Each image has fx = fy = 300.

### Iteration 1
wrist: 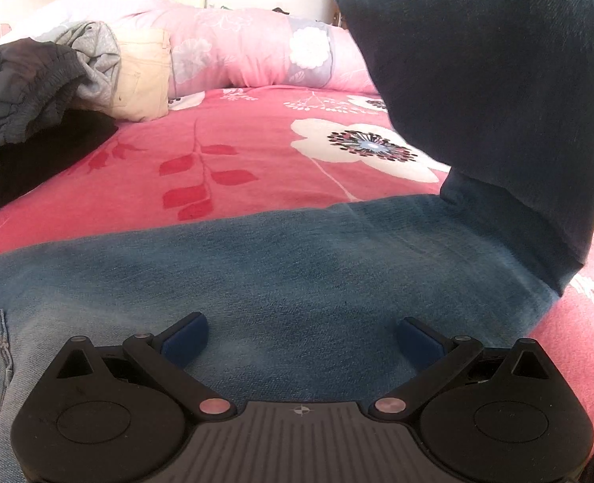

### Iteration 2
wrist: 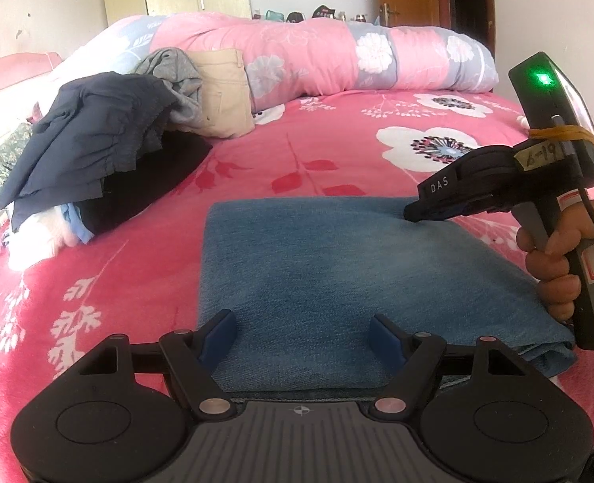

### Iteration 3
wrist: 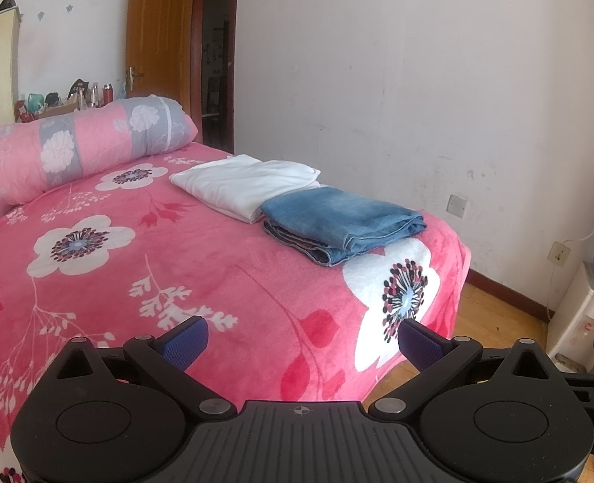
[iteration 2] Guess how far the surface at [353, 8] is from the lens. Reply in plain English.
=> In camera coordinates, the surface at [353, 8] has a depth of 209.4 centimeters.
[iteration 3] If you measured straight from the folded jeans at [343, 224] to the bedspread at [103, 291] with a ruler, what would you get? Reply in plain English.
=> A string stretched from the folded jeans at [343, 224] to the bedspread at [103, 291] would measure 40.8 centimeters.
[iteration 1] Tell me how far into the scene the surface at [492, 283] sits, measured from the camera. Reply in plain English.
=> The surface at [492, 283] appears at a camera distance of 16.7 centimeters.
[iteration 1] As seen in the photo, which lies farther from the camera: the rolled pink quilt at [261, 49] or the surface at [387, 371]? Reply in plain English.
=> Comparing the surface at [387, 371] and the rolled pink quilt at [261, 49], the more distant object is the rolled pink quilt at [261, 49].
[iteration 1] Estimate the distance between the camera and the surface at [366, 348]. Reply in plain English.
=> The surface at [366, 348] is at a depth of 14.1 centimeters.
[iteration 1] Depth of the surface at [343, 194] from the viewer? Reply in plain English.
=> Measured from the camera, the surface at [343, 194] is 29.5 centimeters away.
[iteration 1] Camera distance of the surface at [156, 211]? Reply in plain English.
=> The surface at [156, 211] lies at roughly 25.1 centimeters from the camera.
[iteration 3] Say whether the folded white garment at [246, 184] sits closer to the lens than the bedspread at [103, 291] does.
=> No.
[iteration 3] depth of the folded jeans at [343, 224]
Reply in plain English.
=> The image puts the folded jeans at [343, 224] at a depth of 50.4 centimeters.
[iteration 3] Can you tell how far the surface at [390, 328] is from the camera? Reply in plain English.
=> The depth at the surface at [390, 328] is 48.2 centimeters.
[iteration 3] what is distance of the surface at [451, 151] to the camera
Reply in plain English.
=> The surface at [451, 151] is at a depth of 115.0 centimeters.
